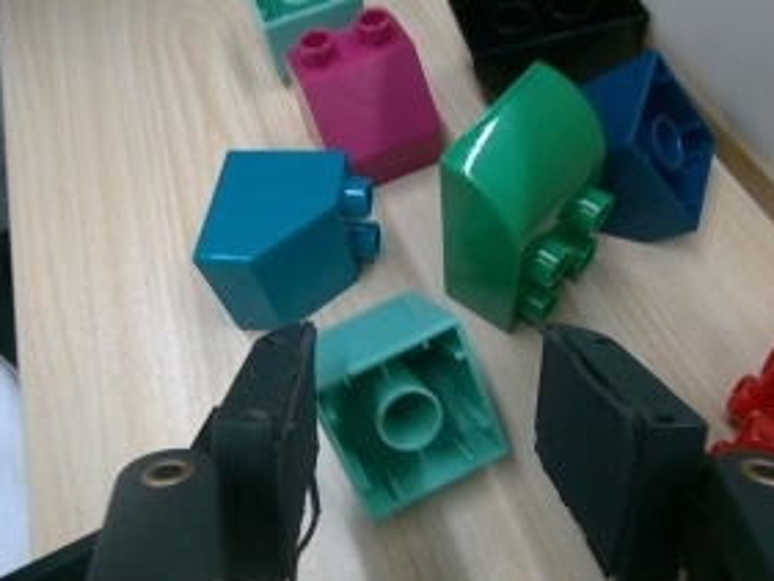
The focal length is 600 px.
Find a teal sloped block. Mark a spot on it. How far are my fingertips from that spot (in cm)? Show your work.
Where the fingertips would meet: at (423, 365), depth ≈ 11.2 cm
Teal sloped block: at (411, 425), depth ≈ 9.9 cm
Forward = object depth - fingertip depth = 9.9 - 11.2 = -1.3 cm
Right of the fingertips ≈ -0.3 cm
Down from the fingertips ≈ 0.9 cm
Distance = √(forward² + right² + down²) = √((-1.3)² + (-0.3)² + 0.9²) = 1.6 cm
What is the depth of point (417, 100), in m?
0.158
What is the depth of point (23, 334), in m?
0.161
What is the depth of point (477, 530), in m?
0.124
